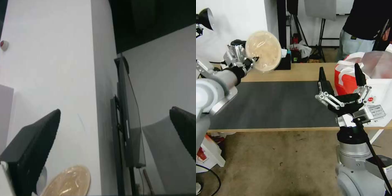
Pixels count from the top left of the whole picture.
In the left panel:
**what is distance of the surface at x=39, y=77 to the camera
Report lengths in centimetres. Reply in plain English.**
Looks like 118.7 cm.

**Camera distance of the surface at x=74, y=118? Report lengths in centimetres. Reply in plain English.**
About 94.6 cm from the camera.

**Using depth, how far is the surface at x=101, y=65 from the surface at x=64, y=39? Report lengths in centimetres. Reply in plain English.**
I'd say 34.6 cm.

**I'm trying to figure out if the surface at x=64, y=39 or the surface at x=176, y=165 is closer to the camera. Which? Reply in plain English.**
The surface at x=64, y=39 is closer to the camera.

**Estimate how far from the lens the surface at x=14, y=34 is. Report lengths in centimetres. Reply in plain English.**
I'd say 153.7 cm.

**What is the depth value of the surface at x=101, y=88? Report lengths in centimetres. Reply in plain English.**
Its depth is about 103.8 cm.

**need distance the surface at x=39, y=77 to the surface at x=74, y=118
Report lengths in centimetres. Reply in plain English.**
Estimated: 48.4 cm.

